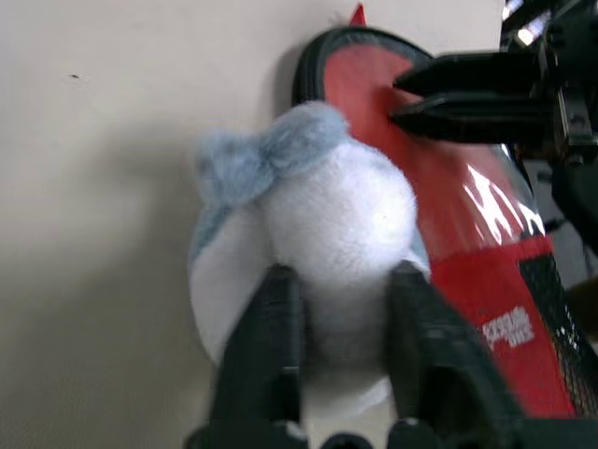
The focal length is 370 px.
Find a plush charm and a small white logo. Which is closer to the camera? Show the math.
Plush charm: at (297, 195), depth ≈ 8.5 cm
Small white logo: at (511, 327), depth ≈ 17.4 cm
Compare the depths: 8.5 < 17.4
Closer: plush charm
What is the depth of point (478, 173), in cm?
21.8
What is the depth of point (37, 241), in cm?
10.5
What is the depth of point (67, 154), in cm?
11.7
